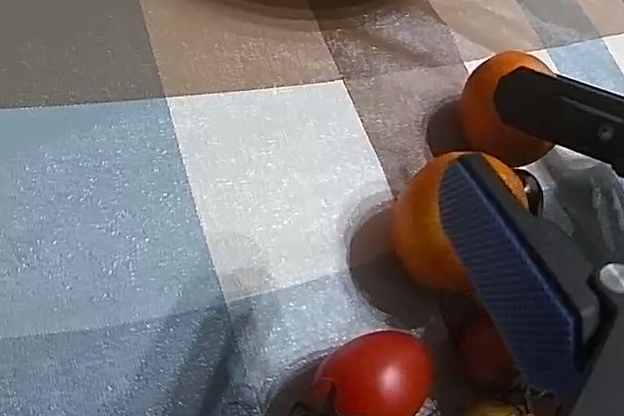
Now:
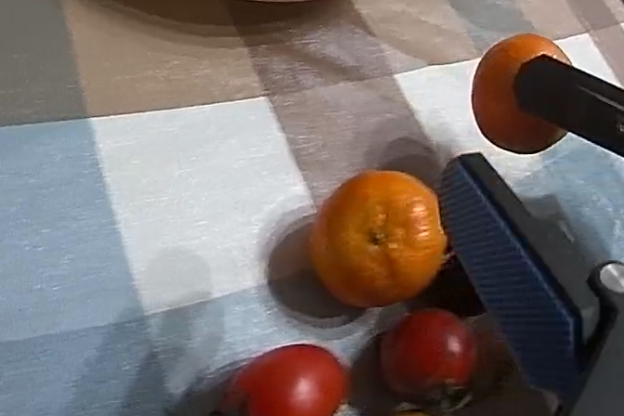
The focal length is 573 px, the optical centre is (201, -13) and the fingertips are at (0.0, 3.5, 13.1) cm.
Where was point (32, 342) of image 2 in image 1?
[106, 332]
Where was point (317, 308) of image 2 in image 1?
[397, 296]
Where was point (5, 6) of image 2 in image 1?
out of view
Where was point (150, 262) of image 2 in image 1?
[230, 247]
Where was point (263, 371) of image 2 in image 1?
[347, 361]
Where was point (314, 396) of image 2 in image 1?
[402, 386]
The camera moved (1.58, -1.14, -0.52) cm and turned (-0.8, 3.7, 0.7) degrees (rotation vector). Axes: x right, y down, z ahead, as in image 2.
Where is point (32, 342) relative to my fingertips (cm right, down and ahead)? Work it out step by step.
In image 1: (106, 332)
Lens distortion: too large to triangulate
Depth: about 14.0 cm
Right of the camera: about -5.0 cm
Down from the camera: about 10.5 cm
Offset = (right, down, depth) - fingertips = (-5.0, 10.5, 14.0) - (0.0, 3.5, 13.1) = (-5.0, 7.0, 0.9) cm
If I closed now, would that point be between the fingertips? no
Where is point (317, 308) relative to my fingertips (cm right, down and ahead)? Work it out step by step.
In image 1: (397, 296)
Lens distortion: too large to triangulate
Depth: about 17.5 cm
Right of the camera: about 4.1 cm
Down from the camera: about 11.3 cm
Offset = (right, down, depth) - fingertips = (4.1, 11.3, 17.5) - (0.0, 3.5, 13.1) = (4.1, 7.8, 4.4) cm
If I closed now, would that point be between the fingertips? no
